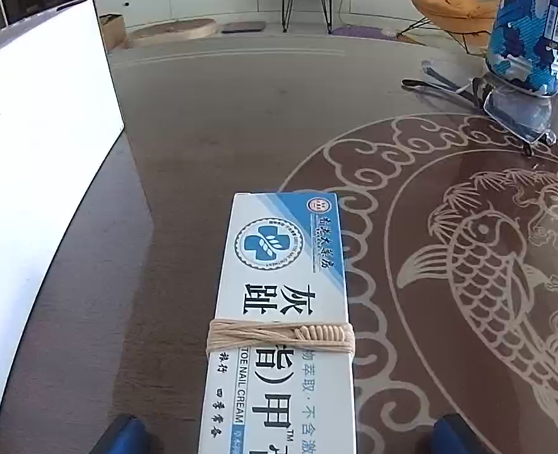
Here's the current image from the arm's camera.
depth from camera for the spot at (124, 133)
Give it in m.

approx. 0.259 m

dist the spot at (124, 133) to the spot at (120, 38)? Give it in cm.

approx. 267.0 cm

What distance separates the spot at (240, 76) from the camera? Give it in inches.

approx. 12.7 in

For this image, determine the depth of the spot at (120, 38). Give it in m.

approx. 2.361 m

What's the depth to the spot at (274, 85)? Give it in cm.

approx. 30.5 cm

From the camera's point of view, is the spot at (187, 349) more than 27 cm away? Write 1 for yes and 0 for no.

0

